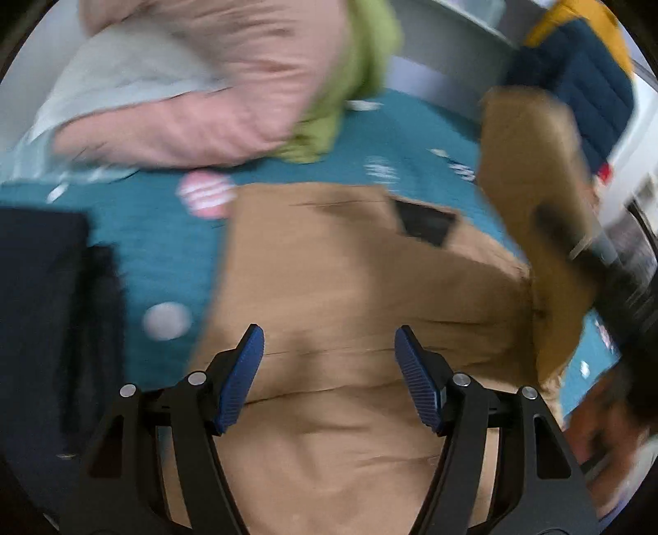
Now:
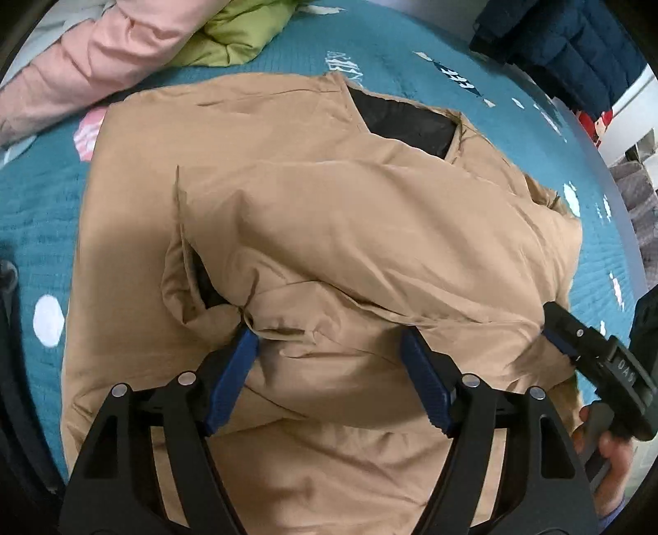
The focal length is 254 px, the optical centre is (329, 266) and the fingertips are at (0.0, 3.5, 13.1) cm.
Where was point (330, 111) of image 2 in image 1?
[376, 217]
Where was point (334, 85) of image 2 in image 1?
[379, 196]
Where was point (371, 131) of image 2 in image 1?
[401, 229]
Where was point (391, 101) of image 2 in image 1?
[415, 204]
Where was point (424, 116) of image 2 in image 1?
[434, 215]
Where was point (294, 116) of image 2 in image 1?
[356, 220]
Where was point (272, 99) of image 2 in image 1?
[344, 206]
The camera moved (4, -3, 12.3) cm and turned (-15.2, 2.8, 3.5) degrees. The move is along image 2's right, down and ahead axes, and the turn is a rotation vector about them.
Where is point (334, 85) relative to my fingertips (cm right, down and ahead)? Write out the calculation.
Same point in image 1: (379, 196)
Lens distortion: too large to triangulate
Estimated depth ≈ 18.0 cm
Right of the camera ≈ 0.5 cm
Down from the camera ≈ -15.7 cm
From the fingertips = (right, down, depth) − fingertips = (0.5, -15.7, 18.0) − (0.0, 3.5, 13.1) = (0.5, -19.2, 4.9) cm
Between the fingers? no
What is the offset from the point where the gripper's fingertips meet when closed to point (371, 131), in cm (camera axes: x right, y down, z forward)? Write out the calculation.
Same point in image 1: (401, 229)
Lens distortion: too large to triangulate
Estimated depth ≈ 18.3 cm
Right of the camera ≈ 3.5 cm
Down from the camera ≈ -10.9 cm
From the fingertips = (right, down, depth) − fingertips = (3.5, -10.9, 18.3) − (0.0, 3.5, 13.1) = (3.5, -14.4, 5.2) cm
Between the fingers? no
